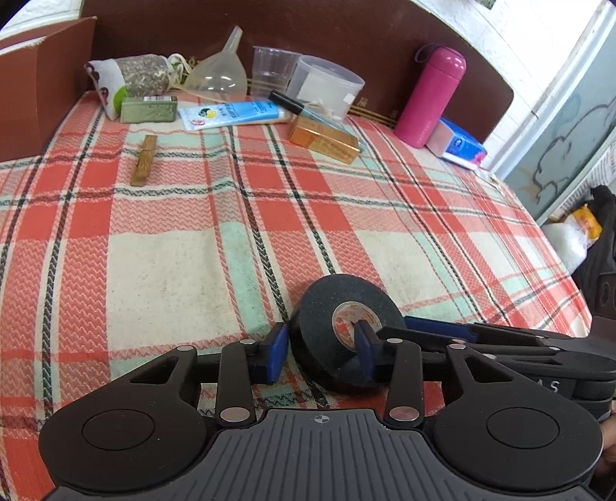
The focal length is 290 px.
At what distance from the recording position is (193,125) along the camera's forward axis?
256mm

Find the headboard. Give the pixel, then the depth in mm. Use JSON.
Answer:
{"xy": [308, 23], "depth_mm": 302}

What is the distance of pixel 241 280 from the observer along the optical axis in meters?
0.18

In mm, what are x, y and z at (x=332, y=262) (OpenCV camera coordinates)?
(10, 1, 223)

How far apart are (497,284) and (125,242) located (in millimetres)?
397

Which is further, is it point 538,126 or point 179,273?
point 538,126

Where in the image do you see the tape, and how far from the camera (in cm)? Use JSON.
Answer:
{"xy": [339, 308], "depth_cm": 17.0}

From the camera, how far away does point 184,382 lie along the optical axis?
0.236 feet

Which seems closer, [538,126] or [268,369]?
[268,369]

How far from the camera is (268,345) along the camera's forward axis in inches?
4.32

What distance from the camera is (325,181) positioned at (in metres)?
0.29

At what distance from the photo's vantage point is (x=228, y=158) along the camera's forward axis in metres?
0.24

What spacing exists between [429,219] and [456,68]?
0.27 m

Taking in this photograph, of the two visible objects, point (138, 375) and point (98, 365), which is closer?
point (138, 375)

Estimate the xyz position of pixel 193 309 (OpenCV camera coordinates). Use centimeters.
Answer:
(-7.3, 2.8, 15.3)

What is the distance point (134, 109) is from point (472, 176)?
0.60 m

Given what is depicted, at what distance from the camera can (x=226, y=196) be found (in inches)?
8.13

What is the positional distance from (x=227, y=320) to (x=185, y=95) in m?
0.30

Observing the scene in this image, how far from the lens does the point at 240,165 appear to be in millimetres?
249
